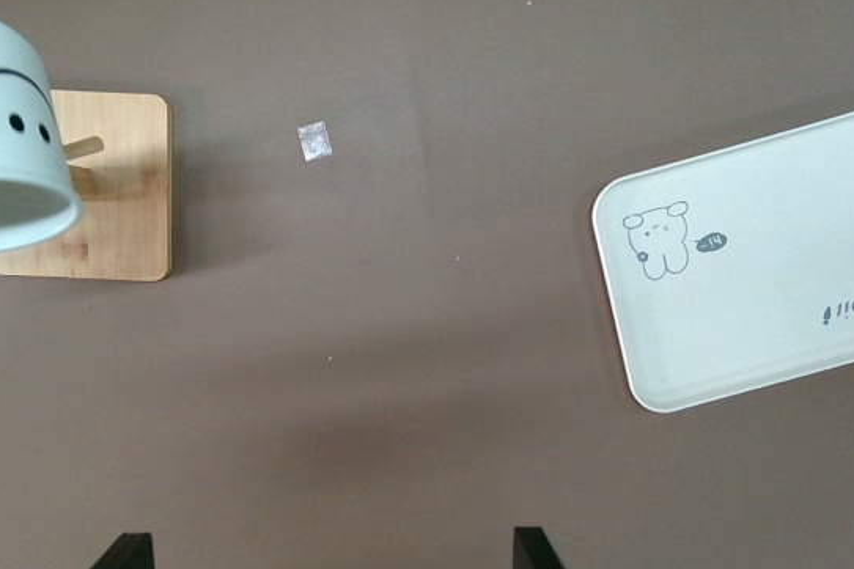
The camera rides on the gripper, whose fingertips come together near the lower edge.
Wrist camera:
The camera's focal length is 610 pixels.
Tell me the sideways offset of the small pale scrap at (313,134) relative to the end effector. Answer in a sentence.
Measured left/right from the fingertips, the small pale scrap at (313,134) sits 2 in to the left.

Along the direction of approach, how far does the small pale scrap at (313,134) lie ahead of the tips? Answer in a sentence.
Looking down the gripper's axis, the fingertips are behind the small pale scrap at (313,134) by 15 in.

